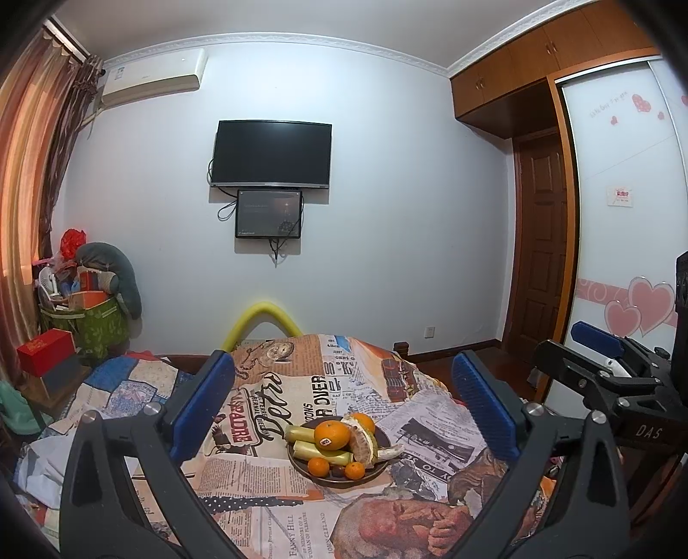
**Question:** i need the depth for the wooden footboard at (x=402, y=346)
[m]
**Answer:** 1.204 metres

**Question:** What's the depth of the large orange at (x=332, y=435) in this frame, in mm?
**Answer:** 385 millimetres

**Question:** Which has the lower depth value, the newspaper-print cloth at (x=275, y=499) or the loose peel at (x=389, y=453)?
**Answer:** The newspaper-print cloth

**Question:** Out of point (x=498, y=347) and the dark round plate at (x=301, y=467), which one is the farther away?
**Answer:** Point (x=498, y=347)

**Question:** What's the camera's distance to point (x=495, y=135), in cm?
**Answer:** 192.4 centimetres

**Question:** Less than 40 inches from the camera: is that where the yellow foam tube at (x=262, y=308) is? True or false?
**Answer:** False

